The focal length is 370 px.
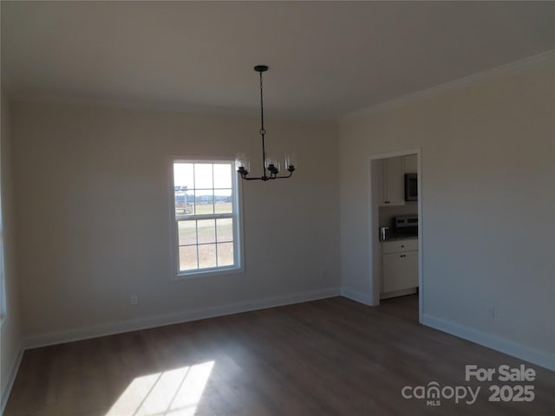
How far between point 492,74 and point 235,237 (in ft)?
11.5

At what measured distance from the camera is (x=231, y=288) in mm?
5039

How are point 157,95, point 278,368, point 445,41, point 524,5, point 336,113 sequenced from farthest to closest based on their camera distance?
point 336,113, point 157,95, point 278,368, point 445,41, point 524,5

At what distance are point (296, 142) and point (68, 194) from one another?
119 inches

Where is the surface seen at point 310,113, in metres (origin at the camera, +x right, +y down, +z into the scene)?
(0.47, -1.33, 5.26)

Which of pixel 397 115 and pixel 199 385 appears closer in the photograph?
pixel 199 385

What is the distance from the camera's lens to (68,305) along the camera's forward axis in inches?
163

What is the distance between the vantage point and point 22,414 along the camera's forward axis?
272 cm

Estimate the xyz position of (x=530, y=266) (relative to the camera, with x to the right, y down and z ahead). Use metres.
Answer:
(2.27, 0.53, 3.33)

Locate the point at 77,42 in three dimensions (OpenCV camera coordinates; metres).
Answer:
(-1.45, -1.20, 2.68)

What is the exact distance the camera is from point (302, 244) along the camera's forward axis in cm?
552

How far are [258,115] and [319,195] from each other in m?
1.49

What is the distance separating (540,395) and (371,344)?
1.47m

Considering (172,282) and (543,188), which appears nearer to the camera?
(543,188)

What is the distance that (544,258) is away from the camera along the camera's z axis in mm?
3227

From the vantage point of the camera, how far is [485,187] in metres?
3.69

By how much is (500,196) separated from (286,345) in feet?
8.51

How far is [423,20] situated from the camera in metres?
2.48

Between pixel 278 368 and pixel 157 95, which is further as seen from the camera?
pixel 157 95

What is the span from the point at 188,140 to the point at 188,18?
2448 mm

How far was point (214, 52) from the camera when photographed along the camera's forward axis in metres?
2.94

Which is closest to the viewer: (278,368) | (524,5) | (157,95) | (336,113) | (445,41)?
(524,5)

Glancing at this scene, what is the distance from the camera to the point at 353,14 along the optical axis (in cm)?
237
